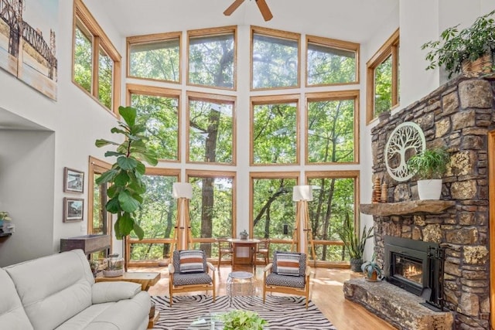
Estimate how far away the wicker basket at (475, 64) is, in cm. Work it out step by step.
Edge pixels: (462, 66), (491, 61)
True size ≈ 32.9 cm
Size in the image = √((491 − 462)² + (66 − 61)²) = 29 px
Focal length ≈ 380 px
Distance from the camera = focal length × true size / size in the image = 380 × 32.9 / 29 = 431.1 cm
